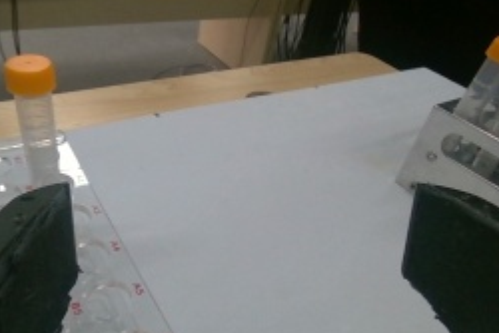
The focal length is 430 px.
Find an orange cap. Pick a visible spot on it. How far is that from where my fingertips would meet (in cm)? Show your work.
Where the fingertips would meet: at (234, 226), depth ≈ 11.2 cm
Orange cap: at (28, 68), depth ≈ 18.4 cm
Ahead = object depth - fingertip depth = 18.4 - 11.2 = 7.2 cm
Right of the fingertips ≈ -8.1 cm
Down from the fingertips ≈ -6.3 cm
Distance = √(ahead² + right² + down²) = √(7.2² + (-8.1)² + (-6.3)²) = 12.5 cm
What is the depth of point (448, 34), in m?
1.124
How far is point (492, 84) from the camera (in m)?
0.292
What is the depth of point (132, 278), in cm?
17.1
